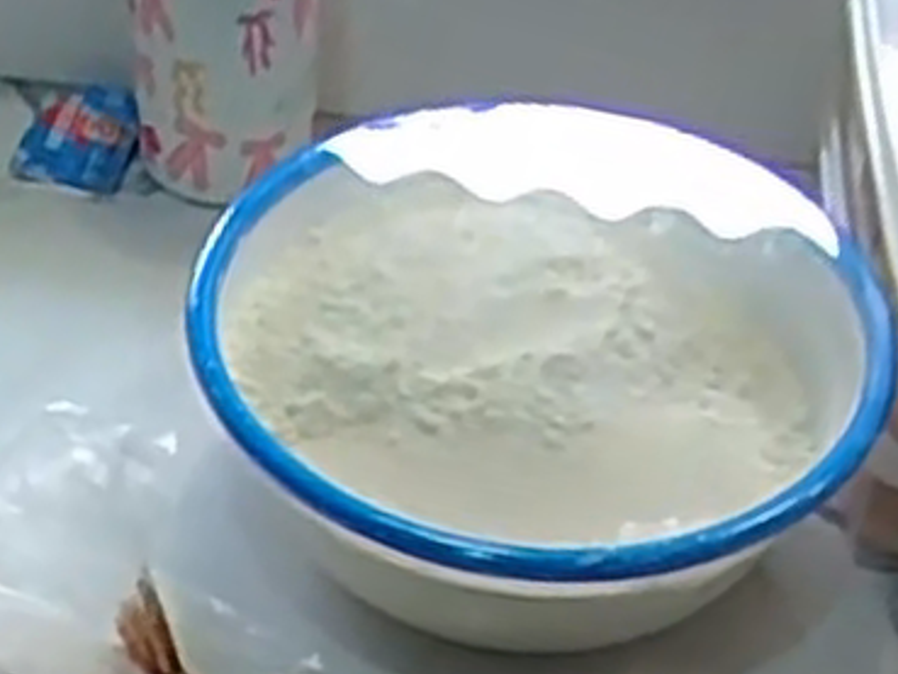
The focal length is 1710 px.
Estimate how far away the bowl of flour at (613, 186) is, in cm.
67.6
